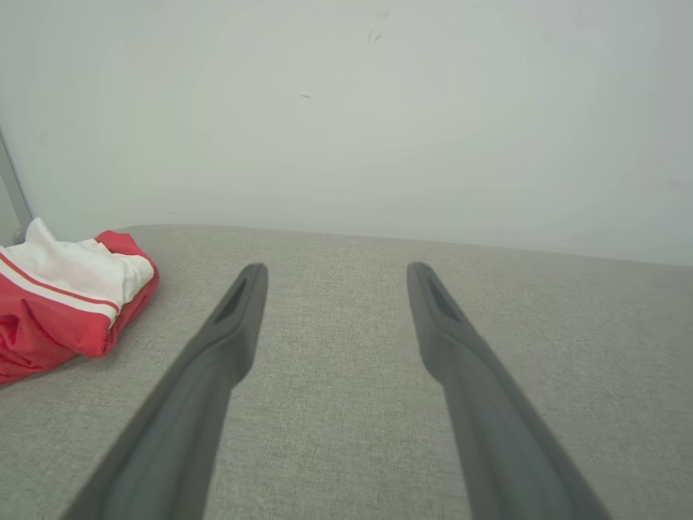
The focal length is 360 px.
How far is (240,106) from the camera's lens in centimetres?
59.1

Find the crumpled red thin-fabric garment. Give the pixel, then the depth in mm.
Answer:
(27, 311), 230 mm

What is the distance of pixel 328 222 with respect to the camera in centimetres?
68.1

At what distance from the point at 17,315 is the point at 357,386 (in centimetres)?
23.4

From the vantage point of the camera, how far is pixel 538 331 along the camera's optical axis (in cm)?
30.9

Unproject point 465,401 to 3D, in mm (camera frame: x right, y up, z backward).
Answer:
(22, -26, -65)

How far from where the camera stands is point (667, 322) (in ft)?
1.069

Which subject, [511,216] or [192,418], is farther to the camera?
[511,216]

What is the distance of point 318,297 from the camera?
341 mm

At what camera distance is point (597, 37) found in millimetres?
492

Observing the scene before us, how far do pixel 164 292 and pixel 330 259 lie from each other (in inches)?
6.89

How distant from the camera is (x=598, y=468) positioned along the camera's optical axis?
0.676 feet

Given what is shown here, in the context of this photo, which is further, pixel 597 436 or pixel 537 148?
pixel 537 148

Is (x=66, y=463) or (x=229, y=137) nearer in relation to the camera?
(x=66, y=463)

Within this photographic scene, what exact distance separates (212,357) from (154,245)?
0.425 metres

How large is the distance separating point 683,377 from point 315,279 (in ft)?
1.064

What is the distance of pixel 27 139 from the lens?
2.162 ft

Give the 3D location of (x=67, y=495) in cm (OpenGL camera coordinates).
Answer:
(-15.3, -13.0, -18.9)
